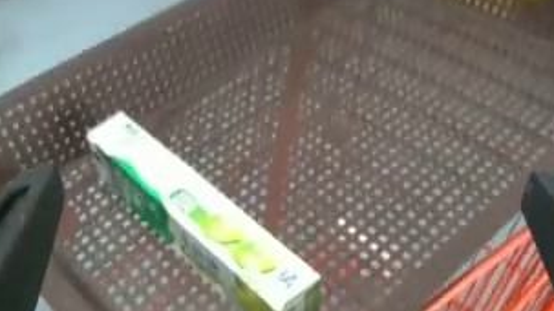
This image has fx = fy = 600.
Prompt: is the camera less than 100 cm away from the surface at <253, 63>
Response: Yes.

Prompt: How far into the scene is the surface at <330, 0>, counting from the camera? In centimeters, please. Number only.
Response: 64.3

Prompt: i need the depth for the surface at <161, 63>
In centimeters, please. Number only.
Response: 53.5

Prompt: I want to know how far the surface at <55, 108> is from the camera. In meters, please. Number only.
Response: 0.478

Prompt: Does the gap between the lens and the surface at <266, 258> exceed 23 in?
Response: No.

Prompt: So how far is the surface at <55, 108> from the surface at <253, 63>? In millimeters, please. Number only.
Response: 198

